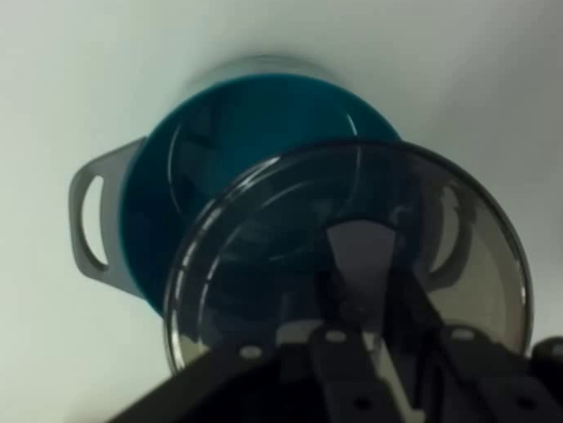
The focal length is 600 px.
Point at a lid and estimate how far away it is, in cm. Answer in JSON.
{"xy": [348, 212], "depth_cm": 18.3}
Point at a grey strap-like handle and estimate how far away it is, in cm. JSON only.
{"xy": [107, 169], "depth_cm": 21.5}
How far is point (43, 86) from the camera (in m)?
0.280
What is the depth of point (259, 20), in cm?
26.9
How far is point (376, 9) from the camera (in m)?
0.267
